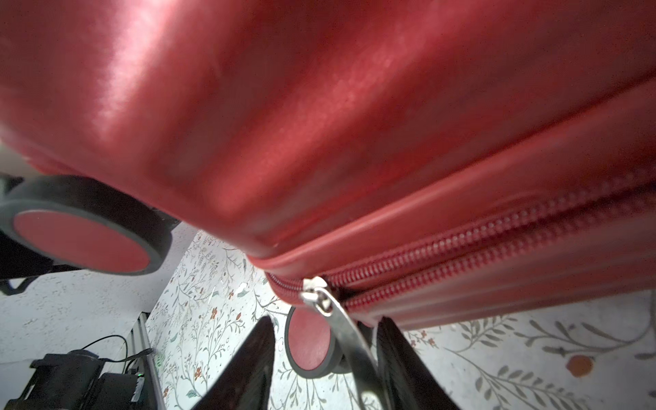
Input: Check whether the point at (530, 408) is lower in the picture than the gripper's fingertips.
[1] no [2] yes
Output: 2
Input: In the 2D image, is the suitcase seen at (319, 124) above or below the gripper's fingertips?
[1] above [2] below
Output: 1
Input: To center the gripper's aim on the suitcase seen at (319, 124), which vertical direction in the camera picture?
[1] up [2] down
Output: 1
